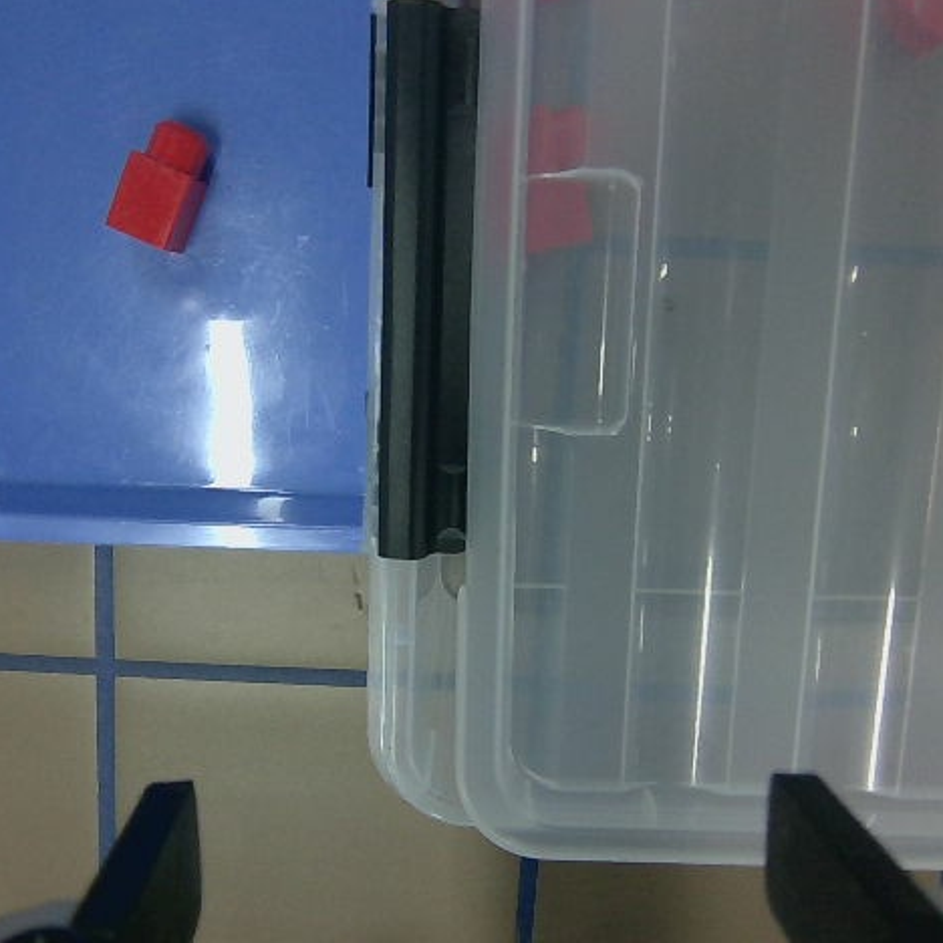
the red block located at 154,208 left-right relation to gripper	left
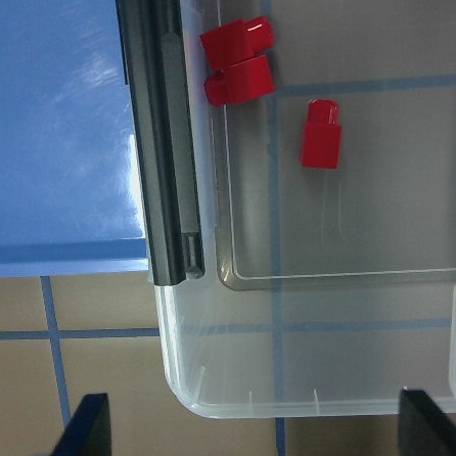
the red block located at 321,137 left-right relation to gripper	right
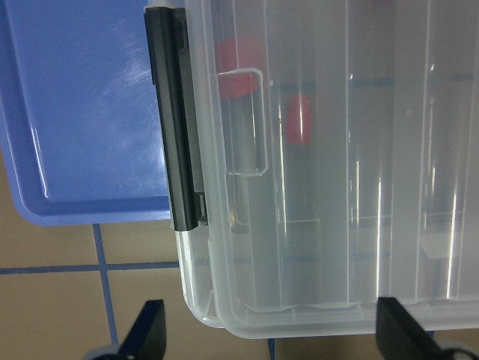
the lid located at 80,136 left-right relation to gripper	left
